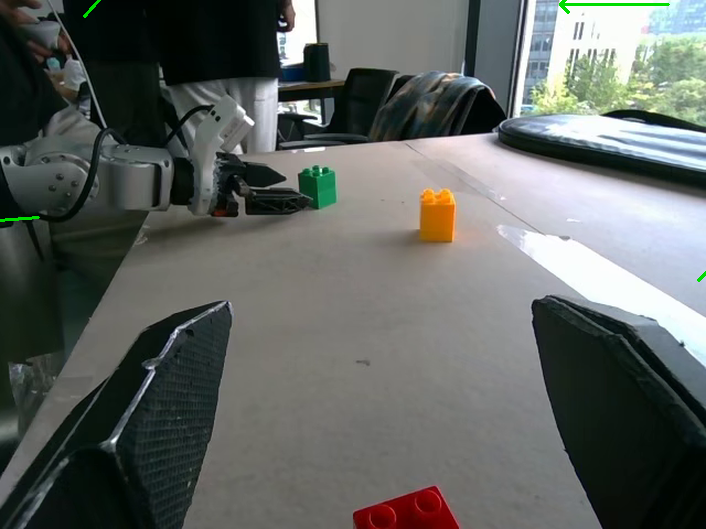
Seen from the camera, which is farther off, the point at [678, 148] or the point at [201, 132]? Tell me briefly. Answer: Farther: the point at [678, 148]
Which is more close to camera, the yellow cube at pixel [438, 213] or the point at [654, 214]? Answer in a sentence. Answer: The yellow cube at pixel [438, 213] sits closer.
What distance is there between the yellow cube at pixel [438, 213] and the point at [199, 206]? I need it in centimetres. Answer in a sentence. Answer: I'd say 23.0 centimetres.
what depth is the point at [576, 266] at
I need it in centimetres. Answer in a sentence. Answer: I'd estimate 35.4 centimetres.
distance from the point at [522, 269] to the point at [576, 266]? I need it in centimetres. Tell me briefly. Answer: Around 4.7 centimetres, point to point.
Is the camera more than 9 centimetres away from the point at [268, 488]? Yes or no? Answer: yes
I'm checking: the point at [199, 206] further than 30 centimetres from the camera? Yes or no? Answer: yes
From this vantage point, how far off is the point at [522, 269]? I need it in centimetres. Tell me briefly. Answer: Somewhere near 35.0 centimetres.
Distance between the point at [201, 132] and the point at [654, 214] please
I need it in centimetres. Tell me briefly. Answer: Roughly 46.9 centimetres in a straight line.
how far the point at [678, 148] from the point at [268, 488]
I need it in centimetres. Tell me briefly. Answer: Roughly 68.7 centimetres.
